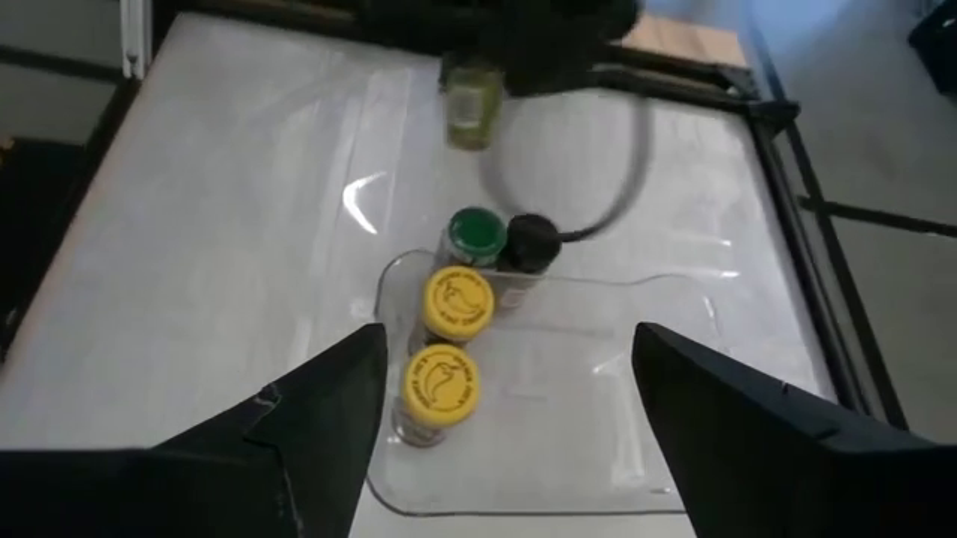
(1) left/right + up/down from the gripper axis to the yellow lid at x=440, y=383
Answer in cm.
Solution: Go 3.2 cm left and 11.4 cm down.
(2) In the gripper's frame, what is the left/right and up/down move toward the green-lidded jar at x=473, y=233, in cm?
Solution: It's 1.3 cm left and 4.7 cm down.
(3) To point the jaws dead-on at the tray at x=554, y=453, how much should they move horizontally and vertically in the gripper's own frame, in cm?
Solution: It's 5.4 cm right and 23.0 cm down in the gripper's frame.
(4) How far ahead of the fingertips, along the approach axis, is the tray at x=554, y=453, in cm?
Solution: 23.0 cm more.
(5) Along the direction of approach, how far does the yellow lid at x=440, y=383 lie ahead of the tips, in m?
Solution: 0.159 m from the fingertips.
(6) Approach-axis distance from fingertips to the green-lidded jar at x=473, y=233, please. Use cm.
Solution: Looks like 25.0 cm.
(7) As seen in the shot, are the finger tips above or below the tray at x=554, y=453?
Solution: In the shot, the finger tips are above the tray at x=554, y=453.
